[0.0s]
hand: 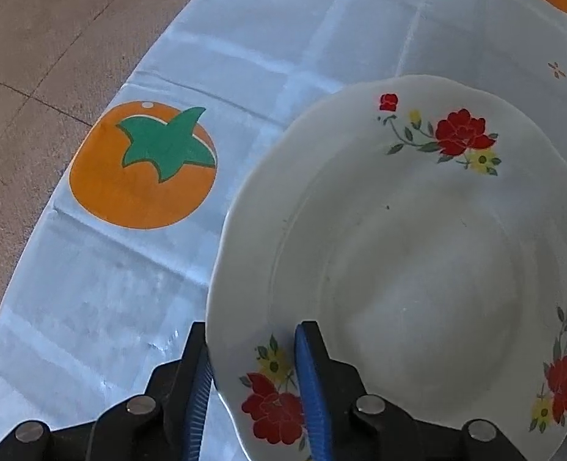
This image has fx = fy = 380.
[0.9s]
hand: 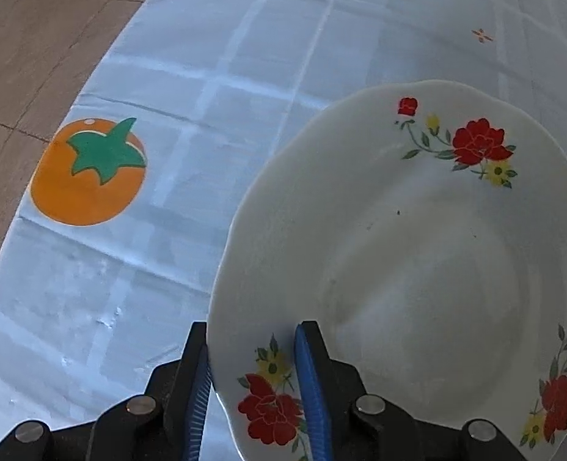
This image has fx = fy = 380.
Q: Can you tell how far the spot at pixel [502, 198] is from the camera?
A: about 5.5 inches
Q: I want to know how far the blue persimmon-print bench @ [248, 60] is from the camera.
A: about 9.7 inches
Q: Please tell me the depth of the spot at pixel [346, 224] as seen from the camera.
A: about 5.3 inches
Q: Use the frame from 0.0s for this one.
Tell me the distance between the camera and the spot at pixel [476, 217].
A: about 5.8 inches
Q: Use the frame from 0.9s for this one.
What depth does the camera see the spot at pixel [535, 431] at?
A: about 4.8 inches
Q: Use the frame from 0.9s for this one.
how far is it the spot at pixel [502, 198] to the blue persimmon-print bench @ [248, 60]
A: about 7.5 inches
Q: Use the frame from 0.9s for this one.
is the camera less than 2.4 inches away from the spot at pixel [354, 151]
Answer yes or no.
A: no
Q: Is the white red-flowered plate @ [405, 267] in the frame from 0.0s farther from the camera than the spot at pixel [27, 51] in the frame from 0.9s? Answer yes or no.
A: no
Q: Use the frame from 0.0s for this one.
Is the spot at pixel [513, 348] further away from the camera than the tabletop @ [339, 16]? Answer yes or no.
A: no
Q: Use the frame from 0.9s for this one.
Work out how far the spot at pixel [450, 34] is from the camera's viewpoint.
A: about 10.3 inches
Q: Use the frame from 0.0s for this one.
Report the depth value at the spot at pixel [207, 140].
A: about 8.0 inches
